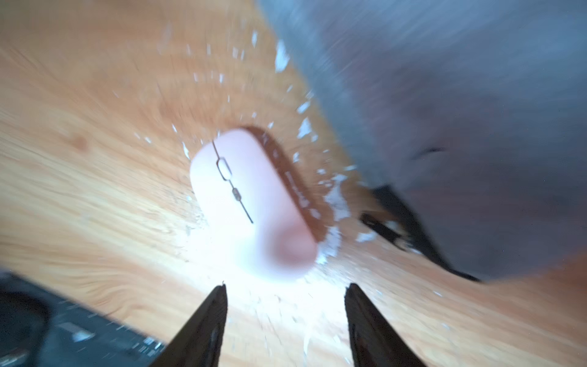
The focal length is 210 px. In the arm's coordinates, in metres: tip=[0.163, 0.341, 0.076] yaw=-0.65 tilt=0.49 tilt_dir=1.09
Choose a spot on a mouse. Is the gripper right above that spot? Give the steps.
Mouse: at (260, 227)
Going straight down, the gripper lands at: (296, 262)
Gap right in the image ≈ -0.024 m
Gap up in the image ≈ 0.023 m
Image right, in the arm's axes = (cos(yaw), sin(yaw)) = (cos(-0.65), sin(-0.65)) = (0.796, -0.605)
Image up, in the arm's axes = (-sin(yaw), cos(yaw)) = (0.605, 0.796)
Move = gap right * image right + gap up * image up = -0.024 * (0.796, -0.605) + 0.023 * (0.605, 0.796) = (-0.005, 0.033) m
Goal = tip + move = (0.163, 0.341) + (-0.005, 0.033) = (0.158, 0.374) m
Distance to move = sqrt((-0.005)^2 + 0.033^2) = 0.033 m
Lined up (within 0.02 m)? 0.033 >= 0.02, so no
